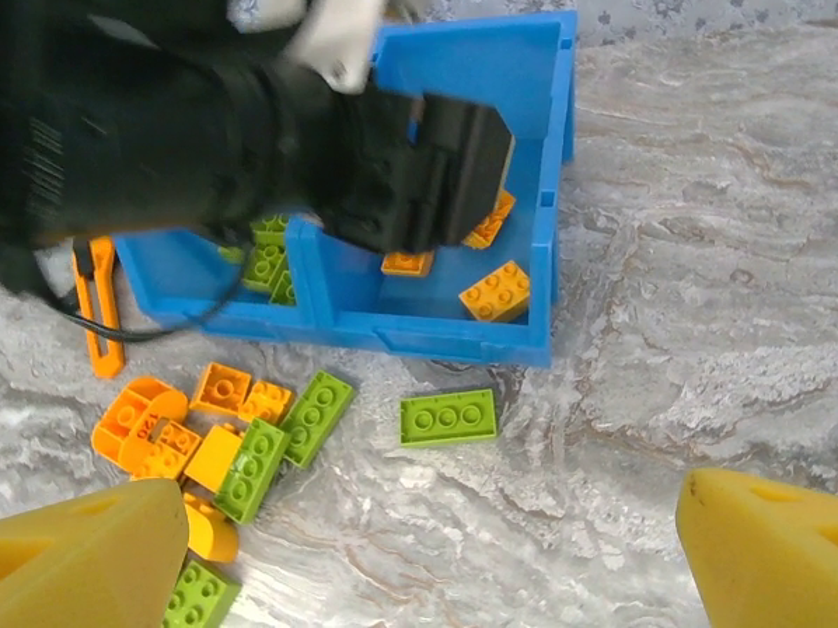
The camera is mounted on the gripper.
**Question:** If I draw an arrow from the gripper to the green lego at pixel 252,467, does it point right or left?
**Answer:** left

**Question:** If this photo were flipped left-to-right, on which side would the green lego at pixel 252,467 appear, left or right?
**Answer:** right

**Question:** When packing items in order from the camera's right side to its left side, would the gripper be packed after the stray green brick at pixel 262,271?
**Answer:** no

